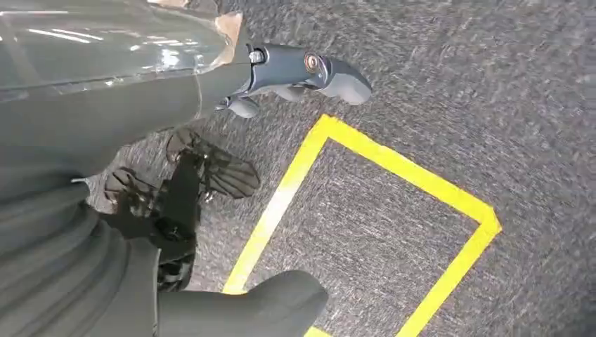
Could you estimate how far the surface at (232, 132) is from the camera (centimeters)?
52.7
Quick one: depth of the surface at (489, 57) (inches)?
19.1
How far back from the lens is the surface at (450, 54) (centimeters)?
48.6
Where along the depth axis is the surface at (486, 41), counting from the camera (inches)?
18.8
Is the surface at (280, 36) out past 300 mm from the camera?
yes
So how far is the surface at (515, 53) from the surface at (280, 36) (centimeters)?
38.0
